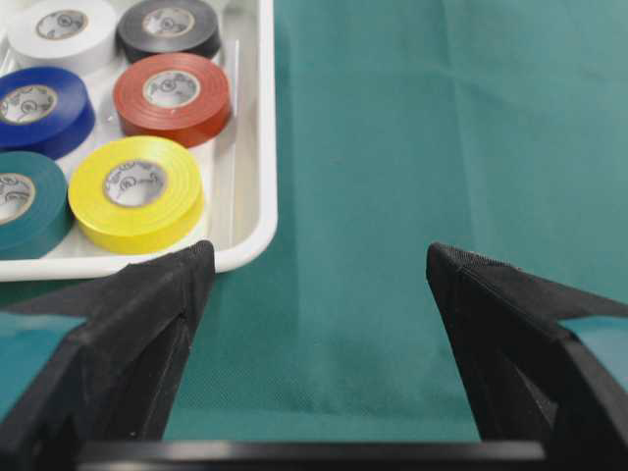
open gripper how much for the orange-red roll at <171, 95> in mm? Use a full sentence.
The width across the orange-red roll at <171, 95> works out to 76 mm.
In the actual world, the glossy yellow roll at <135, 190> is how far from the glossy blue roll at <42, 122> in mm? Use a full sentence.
The distance separating the glossy yellow roll at <135, 190> and the glossy blue roll at <42, 122> is roughly 75 mm.
